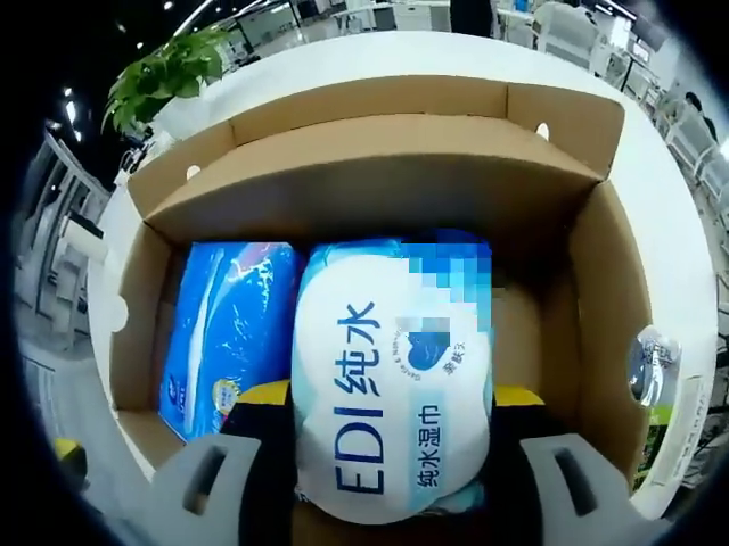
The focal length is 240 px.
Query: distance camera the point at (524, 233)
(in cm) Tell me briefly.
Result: The depth is 10.3 cm.
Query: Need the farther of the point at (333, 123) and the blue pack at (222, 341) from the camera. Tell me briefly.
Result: The point at (333, 123), it's more distant.
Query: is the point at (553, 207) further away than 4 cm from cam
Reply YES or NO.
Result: YES
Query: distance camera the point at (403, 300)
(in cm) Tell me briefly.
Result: I'd estimate 8.9 cm.
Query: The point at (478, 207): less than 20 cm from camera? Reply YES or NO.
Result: YES
